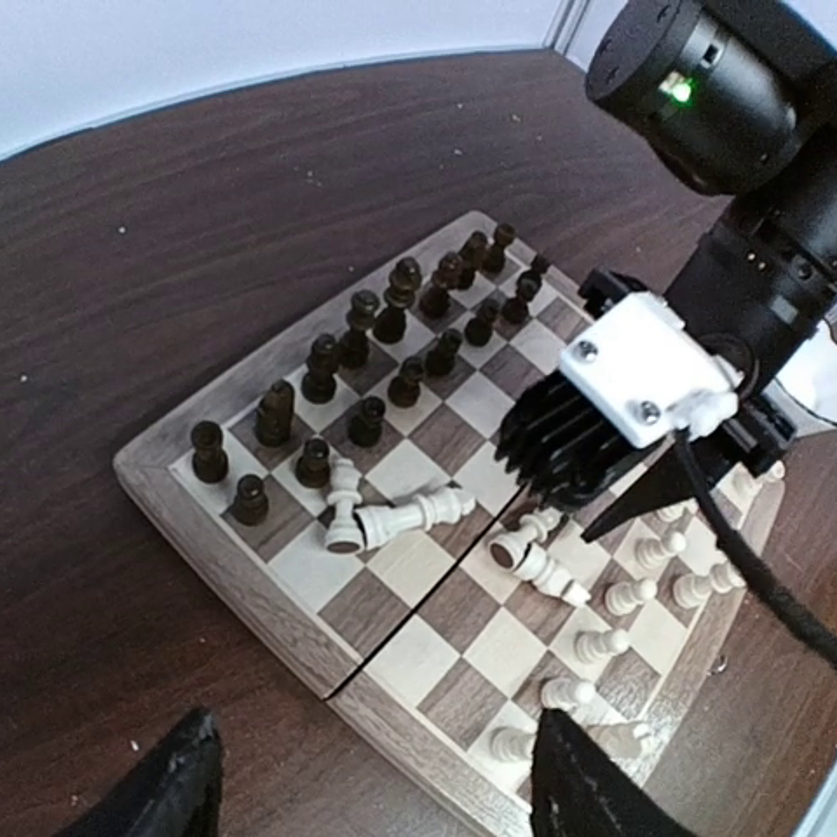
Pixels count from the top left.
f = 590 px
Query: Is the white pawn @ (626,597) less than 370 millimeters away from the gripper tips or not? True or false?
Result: true
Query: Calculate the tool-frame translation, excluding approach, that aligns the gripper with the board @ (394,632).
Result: right: 7 millimeters, down: 88 millimeters
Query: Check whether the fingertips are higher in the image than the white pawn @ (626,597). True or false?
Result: false
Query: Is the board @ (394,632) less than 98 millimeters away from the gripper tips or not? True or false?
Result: false
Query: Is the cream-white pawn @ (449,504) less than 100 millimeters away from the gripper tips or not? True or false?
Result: false
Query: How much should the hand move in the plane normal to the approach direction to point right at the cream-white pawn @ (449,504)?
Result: right: 31 millimeters, down: 47 millimeters
